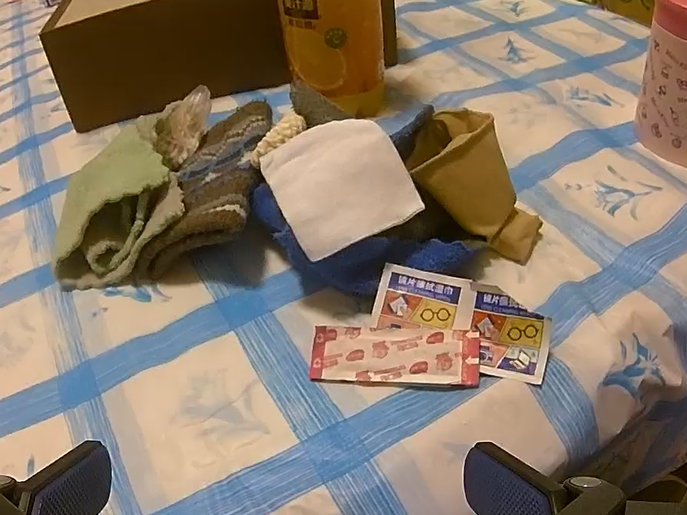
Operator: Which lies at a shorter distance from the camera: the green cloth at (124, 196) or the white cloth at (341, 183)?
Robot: white cloth
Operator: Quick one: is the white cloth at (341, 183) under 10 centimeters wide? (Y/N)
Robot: Y
